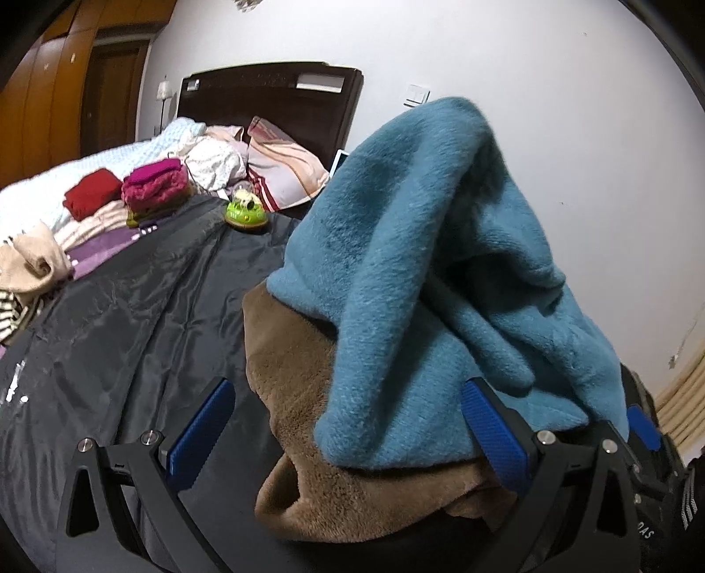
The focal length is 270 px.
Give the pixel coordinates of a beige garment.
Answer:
(31, 260)

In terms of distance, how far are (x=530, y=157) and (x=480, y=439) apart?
0.949m

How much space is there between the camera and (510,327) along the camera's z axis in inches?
5.14

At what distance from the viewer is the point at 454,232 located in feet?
0.380

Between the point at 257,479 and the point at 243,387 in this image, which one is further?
the point at 243,387

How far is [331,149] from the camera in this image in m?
1.011

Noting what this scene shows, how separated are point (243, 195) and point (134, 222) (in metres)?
0.612

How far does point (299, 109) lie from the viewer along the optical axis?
3.280 ft

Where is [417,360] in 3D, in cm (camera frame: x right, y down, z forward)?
(3.0, 2.5, 11.0)

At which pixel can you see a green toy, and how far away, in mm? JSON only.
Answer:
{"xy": [246, 212], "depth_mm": 392}

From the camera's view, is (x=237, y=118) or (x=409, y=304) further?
(x=237, y=118)

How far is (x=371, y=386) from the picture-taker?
0.090m

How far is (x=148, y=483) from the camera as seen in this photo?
1.62 inches

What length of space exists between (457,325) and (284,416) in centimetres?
9.9

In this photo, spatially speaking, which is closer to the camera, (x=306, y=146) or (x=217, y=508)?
(x=217, y=508)

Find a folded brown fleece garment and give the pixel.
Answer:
(309, 397)

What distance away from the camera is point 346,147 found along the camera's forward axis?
1.016 metres

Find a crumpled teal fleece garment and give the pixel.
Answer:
(432, 273)

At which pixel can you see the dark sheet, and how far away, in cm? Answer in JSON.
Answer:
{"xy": [124, 335], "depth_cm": 20.7}

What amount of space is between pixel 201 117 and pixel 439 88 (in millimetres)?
1601

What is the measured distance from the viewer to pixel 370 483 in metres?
0.112

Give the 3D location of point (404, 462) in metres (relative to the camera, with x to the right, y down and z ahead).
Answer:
(0.024, 0.069, 0.098)

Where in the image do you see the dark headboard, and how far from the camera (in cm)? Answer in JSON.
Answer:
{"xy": [273, 102], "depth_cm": 104.8}
